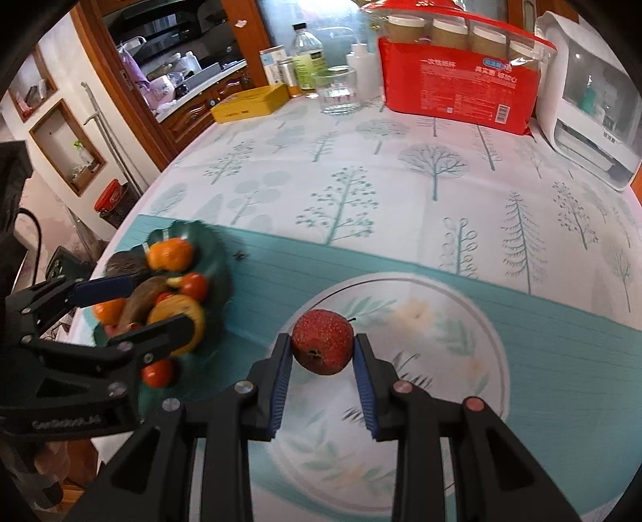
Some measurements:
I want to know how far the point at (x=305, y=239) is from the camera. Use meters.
The camera is 0.249 meters from the point at (x=305, y=239).

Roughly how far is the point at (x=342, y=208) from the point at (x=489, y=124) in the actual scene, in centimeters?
Best guess: 34.2 centimeters.

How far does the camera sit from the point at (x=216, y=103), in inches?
Its depth is about 47.0 inches.

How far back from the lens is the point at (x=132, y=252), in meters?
It's about 0.245 meters away.

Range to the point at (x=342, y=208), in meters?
Close to 0.261 meters.

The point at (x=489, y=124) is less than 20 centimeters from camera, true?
no

